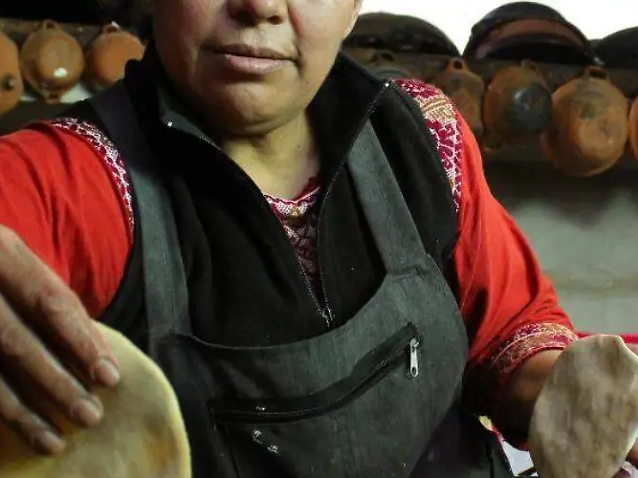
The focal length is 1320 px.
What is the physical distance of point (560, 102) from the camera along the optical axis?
17.6 feet

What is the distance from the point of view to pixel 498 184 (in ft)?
19.6

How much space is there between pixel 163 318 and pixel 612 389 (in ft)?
1.80

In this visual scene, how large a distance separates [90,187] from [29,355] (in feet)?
2.06

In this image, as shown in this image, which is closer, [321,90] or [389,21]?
[321,90]

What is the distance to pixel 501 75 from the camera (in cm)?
525

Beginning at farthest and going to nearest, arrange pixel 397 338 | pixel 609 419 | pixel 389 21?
pixel 389 21
pixel 397 338
pixel 609 419

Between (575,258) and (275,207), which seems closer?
(275,207)

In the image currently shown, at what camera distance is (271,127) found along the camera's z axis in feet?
5.74

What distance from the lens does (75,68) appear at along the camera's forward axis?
16.2 ft

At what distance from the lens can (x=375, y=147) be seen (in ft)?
5.97

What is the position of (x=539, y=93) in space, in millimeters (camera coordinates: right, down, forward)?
(890, -590, 5257)

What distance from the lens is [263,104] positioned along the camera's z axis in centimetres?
168

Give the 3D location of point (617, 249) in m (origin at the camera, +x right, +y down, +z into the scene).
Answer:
(1.40, 0.05, 6.06)

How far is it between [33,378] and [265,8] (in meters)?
0.71

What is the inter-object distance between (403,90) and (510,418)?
1.66ft

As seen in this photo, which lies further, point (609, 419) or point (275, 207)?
point (275, 207)

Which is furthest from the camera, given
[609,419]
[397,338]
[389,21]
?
[389,21]

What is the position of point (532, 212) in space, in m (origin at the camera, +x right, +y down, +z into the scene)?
(0.99, -0.12, 6.01)

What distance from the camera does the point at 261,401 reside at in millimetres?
1555

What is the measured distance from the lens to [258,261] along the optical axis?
5.51ft

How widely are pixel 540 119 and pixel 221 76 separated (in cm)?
374

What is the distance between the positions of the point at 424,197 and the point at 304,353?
0.35 meters
